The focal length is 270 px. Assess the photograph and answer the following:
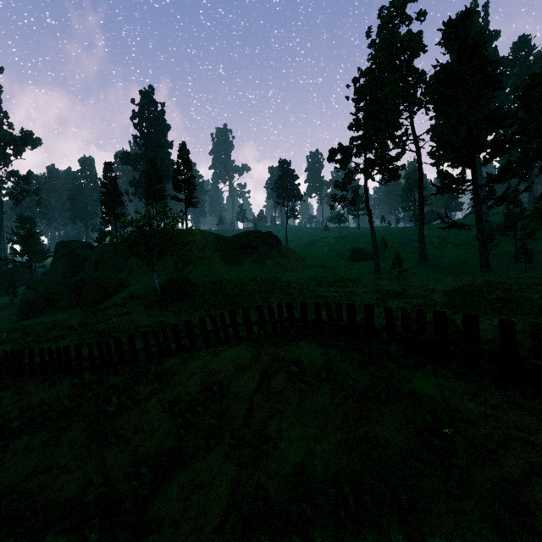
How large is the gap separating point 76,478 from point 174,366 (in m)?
3.74

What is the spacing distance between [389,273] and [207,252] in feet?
93.1

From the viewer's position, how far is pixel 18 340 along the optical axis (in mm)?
19859

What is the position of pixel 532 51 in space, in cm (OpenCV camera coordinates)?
(7303, -6143, 7575)

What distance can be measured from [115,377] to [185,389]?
3.98 m

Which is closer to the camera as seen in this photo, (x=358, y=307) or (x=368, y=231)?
(x=358, y=307)

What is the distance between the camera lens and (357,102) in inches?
1531

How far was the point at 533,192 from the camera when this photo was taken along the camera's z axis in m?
76.8

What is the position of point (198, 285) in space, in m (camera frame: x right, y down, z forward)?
(-9.60, 1.97, 35.94)

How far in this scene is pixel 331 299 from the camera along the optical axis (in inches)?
1033

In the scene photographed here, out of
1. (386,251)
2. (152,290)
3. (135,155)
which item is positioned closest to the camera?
(152,290)

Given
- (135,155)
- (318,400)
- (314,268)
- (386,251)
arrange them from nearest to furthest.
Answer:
(318,400) < (314,268) < (386,251) < (135,155)

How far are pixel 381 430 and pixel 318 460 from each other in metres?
1.35

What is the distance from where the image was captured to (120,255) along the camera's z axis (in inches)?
1885

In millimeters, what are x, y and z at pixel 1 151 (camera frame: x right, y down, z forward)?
(-68677, -30511, 69000)

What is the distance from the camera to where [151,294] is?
32594 mm

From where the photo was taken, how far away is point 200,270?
41500mm

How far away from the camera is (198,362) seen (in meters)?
9.52

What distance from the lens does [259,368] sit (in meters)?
7.88

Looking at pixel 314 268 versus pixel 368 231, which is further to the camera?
pixel 368 231

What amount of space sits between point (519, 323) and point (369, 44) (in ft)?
177

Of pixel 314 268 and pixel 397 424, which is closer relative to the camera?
pixel 397 424

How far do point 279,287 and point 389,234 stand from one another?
158 ft
